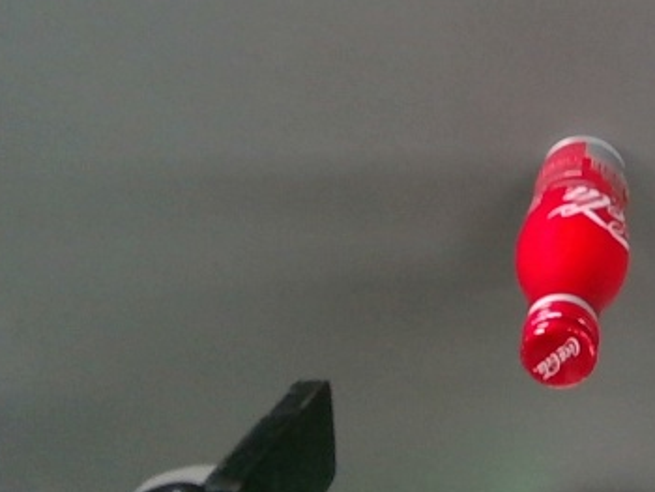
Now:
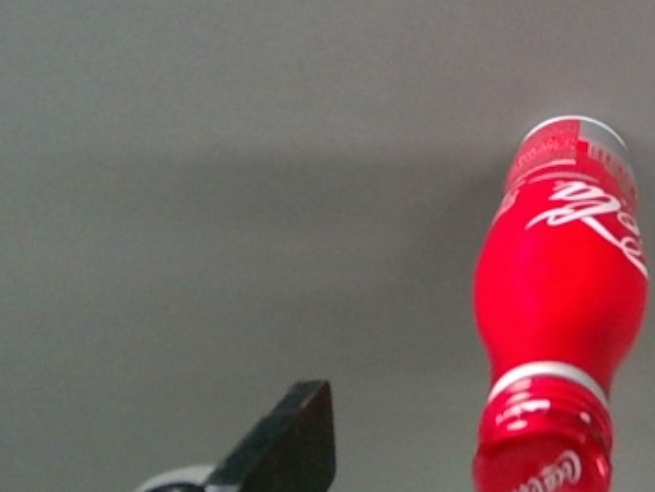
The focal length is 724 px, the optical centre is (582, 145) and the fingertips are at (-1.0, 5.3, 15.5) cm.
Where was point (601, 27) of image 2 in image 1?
[599, 69]
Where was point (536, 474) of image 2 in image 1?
[554, 350]
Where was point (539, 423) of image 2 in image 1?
[555, 324]
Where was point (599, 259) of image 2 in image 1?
[594, 237]
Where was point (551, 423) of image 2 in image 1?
[562, 324]
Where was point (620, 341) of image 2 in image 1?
[609, 296]
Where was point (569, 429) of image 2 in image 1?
[574, 329]
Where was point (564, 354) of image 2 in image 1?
[570, 290]
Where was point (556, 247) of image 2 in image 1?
[566, 231]
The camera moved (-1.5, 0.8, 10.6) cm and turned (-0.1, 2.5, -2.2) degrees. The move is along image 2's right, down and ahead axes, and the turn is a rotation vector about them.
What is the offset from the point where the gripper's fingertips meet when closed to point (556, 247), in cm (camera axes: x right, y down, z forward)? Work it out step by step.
Same point in image 1: (566, 231)
Lens distortion: small, but the parallax is too slight for a reliable depth
Estimated depth ≈ 19.0 cm
Right of the camera = (x - centre x) × depth / focal length = (556 - 582) × 19.0 / 724 = -0.7 cm
Down from the camera = (y - centre y) × depth / focal length = (247 - 145) × 19.0 / 724 = 2.7 cm
From the fingertips = (right, down, depth) - fingertips = (-0.7, 2.7, 19.0) - (-1.0, 5.3, 15.5) = (0.3, -2.6, 3.5) cm
Between the fingers? no
